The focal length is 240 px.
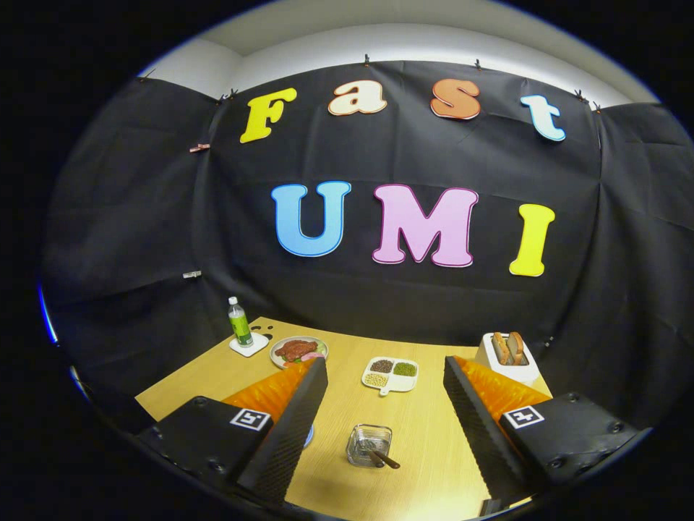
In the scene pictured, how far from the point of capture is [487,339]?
0.494 m

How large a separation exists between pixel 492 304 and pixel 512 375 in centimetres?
40.8

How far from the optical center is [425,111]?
0.577m

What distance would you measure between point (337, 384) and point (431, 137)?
888mm

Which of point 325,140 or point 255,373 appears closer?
point 255,373

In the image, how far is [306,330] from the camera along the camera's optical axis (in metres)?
0.952

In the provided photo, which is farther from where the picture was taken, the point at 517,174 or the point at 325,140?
the point at 325,140

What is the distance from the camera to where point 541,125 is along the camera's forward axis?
44.6cm

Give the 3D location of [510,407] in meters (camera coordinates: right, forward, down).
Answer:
(0.066, 0.063, 0.072)

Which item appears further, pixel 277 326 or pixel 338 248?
pixel 277 326

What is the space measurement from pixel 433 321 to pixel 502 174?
62.5 centimetres

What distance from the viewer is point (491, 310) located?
0.698 metres

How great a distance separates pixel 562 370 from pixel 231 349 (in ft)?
4.360

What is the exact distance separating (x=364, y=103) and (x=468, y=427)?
0.892m

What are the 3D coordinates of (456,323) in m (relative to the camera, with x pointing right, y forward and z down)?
(0.386, 0.755, 0.261)

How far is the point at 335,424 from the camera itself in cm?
43.6

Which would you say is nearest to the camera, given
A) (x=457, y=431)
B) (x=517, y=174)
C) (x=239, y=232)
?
(x=457, y=431)

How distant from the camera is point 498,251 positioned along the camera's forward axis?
2.084 ft

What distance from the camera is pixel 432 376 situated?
591 millimetres

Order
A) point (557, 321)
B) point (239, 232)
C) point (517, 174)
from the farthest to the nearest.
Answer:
point (239, 232) > point (557, 321) > point (517, 174)

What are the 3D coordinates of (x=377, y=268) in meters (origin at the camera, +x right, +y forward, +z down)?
(0.100, 0.793, 0.032)

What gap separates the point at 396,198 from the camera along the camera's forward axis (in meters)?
0.698

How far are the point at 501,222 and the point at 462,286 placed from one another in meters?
0.273
